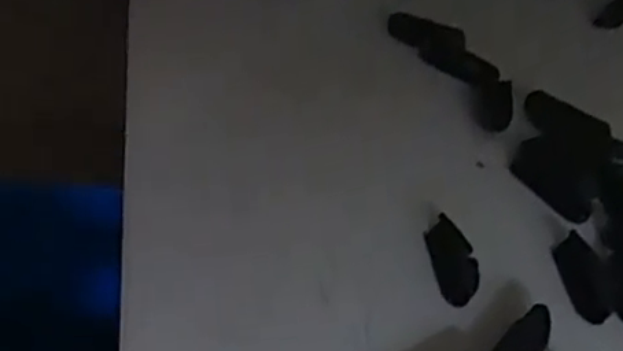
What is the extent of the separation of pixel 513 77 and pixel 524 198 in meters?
0.140

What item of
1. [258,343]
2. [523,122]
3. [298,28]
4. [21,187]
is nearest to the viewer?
[258,343]

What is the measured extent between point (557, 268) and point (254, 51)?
389 millimetres

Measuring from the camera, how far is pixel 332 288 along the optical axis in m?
0.520

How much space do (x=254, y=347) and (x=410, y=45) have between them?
39.0cm

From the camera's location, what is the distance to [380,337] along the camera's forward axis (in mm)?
493

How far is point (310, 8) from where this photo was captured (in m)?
0.811

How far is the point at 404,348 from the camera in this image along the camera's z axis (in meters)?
0.489

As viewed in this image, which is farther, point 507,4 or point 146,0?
point 146,0

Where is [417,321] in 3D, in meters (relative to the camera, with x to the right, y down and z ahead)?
(0.064, 0.089, 0.507)

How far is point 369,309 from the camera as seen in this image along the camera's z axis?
0.513 m

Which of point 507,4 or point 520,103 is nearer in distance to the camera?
point 520,103

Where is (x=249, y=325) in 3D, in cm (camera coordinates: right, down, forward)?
(-3.7, 8.8, 48.3)

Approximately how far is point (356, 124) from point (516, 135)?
147 mm

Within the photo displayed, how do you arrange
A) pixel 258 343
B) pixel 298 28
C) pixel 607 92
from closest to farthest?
pixel 258 343
pixel 607 92
pixel 298 28

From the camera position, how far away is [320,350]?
1.565 feet

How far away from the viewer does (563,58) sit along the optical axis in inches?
29.89

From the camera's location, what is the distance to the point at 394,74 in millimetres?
756

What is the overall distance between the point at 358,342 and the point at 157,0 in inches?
23.66

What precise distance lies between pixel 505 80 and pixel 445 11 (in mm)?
140

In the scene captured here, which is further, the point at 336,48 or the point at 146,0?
the point at 146,0

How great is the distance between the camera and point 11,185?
942 mm

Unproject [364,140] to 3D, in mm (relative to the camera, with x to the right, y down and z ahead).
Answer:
(46, -31, 739)
